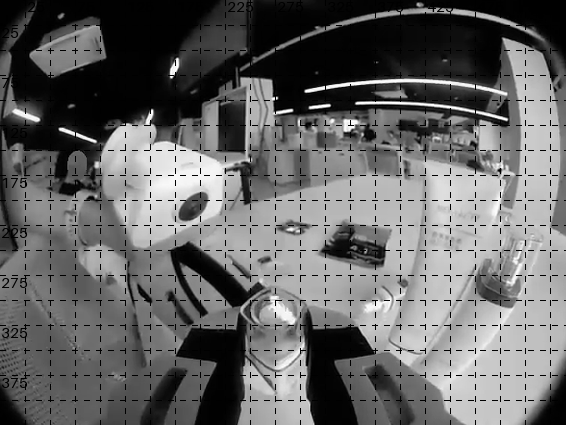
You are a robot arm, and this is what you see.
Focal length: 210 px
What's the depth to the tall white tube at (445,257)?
About 103 mm from the camera.
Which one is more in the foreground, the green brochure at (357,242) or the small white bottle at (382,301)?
Closer: the small white bottle
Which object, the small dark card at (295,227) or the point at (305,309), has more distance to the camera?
The small dark card at (295,227) is further away.
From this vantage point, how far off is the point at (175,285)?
I'd estimate 120 mm.
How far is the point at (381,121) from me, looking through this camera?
Roughly 4580 mm from the viewpoint.
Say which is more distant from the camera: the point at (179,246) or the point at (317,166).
The point at (317,166) is the more distant one.
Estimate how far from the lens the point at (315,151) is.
About 2917 mm from the camera.
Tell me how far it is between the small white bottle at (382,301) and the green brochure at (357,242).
About 181 mm apart.
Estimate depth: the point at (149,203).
Roughly 93 mm from the viewpoint.
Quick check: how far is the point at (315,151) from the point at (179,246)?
Roughly 2973 mm.
